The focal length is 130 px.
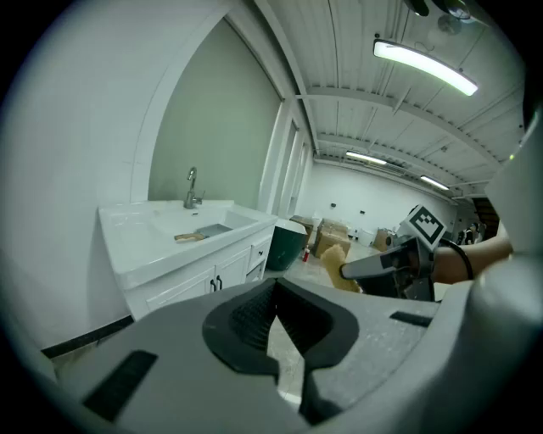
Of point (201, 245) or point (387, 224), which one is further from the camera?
point (387, 224)

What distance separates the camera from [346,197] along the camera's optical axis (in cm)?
416.6

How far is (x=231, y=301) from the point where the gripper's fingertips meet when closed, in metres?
0.053

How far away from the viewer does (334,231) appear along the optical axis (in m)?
2.462

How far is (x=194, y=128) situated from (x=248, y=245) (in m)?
0.965

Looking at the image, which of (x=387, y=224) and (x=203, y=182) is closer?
(x=203, y=182)

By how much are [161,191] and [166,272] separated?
72.1cm

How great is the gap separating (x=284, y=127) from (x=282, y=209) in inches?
69.74

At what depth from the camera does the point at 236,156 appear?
1.322 meters

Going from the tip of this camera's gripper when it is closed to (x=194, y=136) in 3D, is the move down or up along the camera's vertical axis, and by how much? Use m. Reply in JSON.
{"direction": "up", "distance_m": 0.679}

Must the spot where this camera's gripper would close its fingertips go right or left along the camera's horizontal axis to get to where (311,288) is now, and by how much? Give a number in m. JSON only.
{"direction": "right", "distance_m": 0.021}

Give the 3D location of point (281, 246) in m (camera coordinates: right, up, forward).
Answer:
(0.116, -0.368, 1.556)

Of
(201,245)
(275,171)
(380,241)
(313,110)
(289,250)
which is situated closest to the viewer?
(201,245)

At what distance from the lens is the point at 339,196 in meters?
4.240

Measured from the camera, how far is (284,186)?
2.949 meters

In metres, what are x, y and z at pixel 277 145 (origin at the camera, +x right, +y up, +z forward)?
(0.097, 1.151, 1.911)

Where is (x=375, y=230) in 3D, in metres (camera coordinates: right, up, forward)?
(3.722, -0.490, 3.872)

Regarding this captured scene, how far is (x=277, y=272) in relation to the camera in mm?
1671

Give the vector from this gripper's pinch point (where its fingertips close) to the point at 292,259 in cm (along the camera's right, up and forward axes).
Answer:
(27.0, -53.8, 157.6)

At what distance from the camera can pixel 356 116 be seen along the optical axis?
193.7 centimetres

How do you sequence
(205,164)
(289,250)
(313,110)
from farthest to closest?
(313,110), (289,250), (205,164)

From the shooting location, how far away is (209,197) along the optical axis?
1140mm

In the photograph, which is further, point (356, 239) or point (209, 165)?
point (356, 239)

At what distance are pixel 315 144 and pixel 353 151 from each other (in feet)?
3.784

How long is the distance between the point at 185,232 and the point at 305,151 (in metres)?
3.753

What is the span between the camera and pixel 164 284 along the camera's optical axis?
28.1 centimetres

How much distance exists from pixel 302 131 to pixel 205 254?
332.4cm
